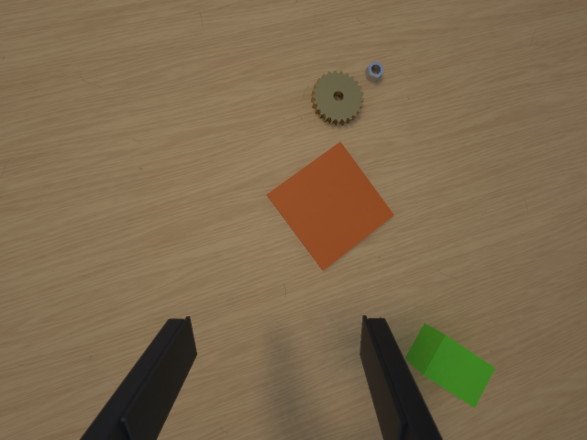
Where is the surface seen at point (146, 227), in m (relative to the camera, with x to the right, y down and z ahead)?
(-0.112, 0.006, 0.183)

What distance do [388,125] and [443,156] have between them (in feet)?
0.18

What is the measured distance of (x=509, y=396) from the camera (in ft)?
0.68

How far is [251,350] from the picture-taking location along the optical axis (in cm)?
18.7

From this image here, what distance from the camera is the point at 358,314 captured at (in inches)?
7.76

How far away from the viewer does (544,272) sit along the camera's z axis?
21.7cm

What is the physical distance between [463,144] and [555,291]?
6.12 inches

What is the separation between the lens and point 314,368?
19.1 centimetres

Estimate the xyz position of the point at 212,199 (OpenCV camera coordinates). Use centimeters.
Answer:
(-6.4, -1.6, 19.0)

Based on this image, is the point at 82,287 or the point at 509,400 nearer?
the point at 82,287

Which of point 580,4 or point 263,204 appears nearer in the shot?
point 263,204

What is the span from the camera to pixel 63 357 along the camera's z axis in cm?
17.3

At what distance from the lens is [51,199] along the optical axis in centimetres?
17.8

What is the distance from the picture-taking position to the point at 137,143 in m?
0.19

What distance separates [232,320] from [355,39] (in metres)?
0.26

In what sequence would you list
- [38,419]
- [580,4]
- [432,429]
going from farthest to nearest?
[580,4]
[38,419]
[432,429]

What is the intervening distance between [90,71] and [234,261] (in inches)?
7.18

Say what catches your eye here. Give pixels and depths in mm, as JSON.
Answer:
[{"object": "tile", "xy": [330, 205], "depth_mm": 196}, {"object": "nut", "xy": [375, 68], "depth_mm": 208}, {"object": "gear", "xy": [340, 90], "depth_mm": 198}, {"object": "block", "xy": [449, 365], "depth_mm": 178}]
